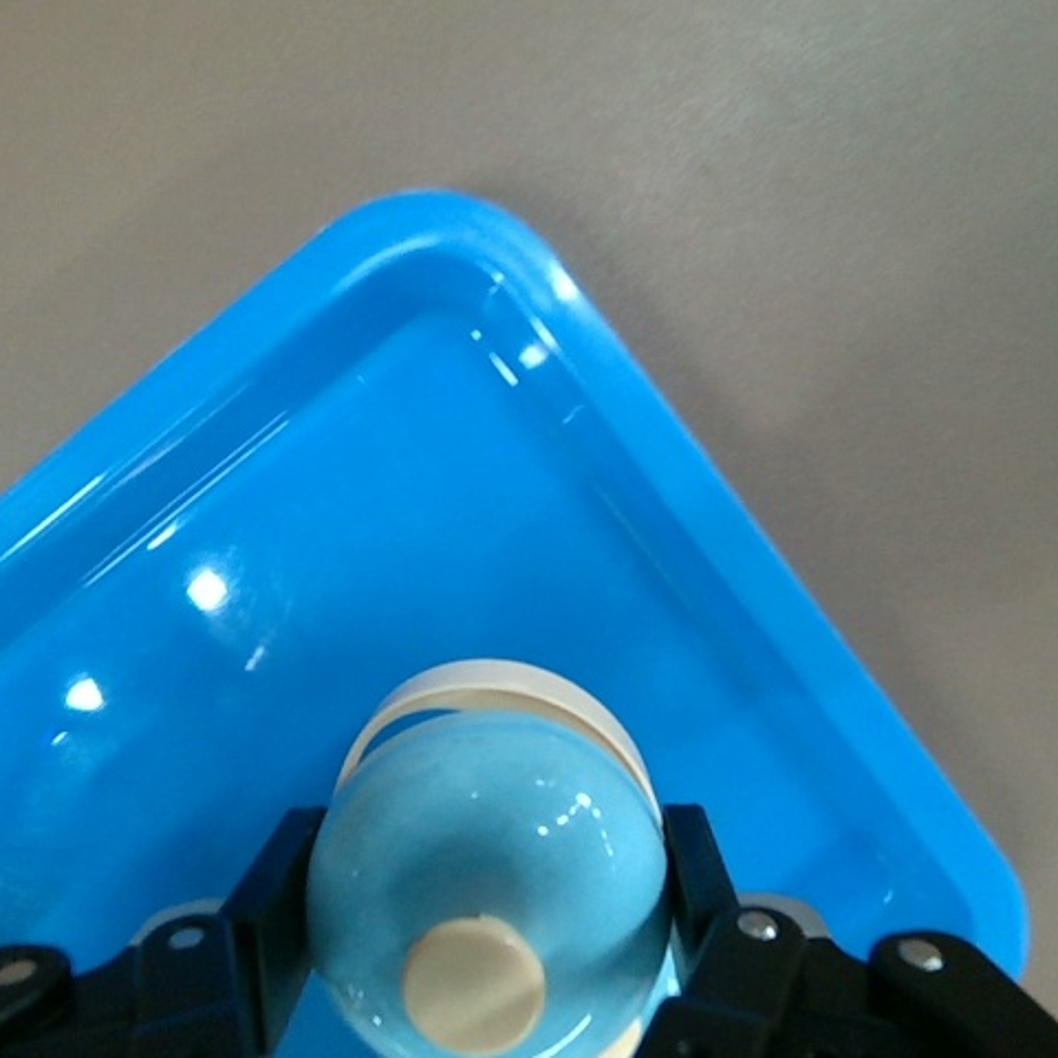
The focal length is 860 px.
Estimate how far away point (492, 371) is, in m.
0.23
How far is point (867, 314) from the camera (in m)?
0.23
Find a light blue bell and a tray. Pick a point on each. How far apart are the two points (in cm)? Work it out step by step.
Light blue bell: at (490, 851), depth ≈ 12.2 cm
Tray: at (721, 505), depth ≈ 20.6 cm
Difference across the image ≈ 7.2 cm
Depth difference = 20.6 − 12.2 = 8.4 cm
Total distance = √(difference across the image² + depth difference²) = √(7.2² + 8.4²) = 11.1 cm
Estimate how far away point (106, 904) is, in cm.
24.5
